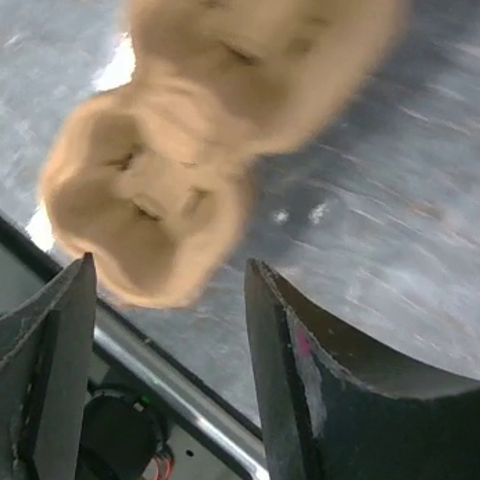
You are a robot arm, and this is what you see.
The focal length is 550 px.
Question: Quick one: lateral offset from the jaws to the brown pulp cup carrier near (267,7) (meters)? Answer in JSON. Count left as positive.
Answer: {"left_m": -0.045}

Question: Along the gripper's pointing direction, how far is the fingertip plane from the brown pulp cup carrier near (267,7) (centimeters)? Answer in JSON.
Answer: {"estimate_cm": 14.9}

